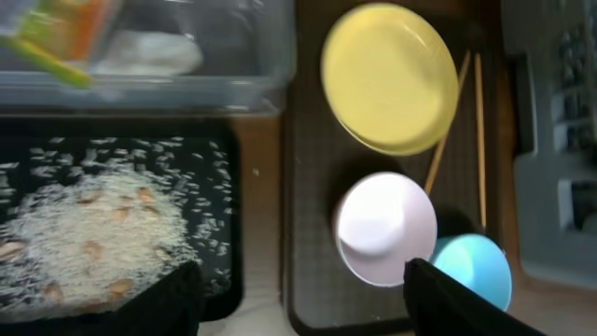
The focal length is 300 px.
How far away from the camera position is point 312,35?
367 mm

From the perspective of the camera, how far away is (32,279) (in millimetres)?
273

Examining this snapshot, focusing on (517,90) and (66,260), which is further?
(517,90)

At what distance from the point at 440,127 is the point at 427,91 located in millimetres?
51

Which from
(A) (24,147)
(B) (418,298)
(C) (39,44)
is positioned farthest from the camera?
(A) (24,147)

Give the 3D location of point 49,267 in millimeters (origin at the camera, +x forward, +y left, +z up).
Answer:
(277, 232, -92)

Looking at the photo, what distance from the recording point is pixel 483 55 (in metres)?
0.434

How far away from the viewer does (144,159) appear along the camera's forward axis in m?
0.306

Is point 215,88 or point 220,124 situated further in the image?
point 220,124

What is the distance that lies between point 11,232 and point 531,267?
1.973 feet

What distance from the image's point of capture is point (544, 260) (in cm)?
39.6

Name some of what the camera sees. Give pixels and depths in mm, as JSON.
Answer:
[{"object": "wrapper", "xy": [56, 27], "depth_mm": 202}]

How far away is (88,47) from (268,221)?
22.3cm

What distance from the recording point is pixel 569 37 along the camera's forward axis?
371mm

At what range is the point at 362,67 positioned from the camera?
379 mm

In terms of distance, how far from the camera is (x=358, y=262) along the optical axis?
1.144 ft

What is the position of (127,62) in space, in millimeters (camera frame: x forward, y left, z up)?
(278, 160, 98)
